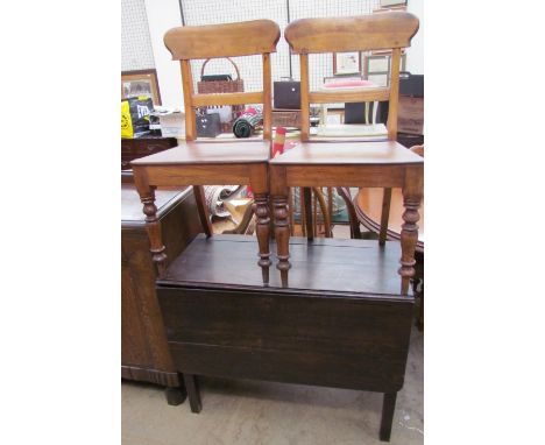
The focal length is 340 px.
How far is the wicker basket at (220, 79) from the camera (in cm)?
273.6
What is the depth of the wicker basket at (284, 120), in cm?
266.6
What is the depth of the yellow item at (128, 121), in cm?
318.4
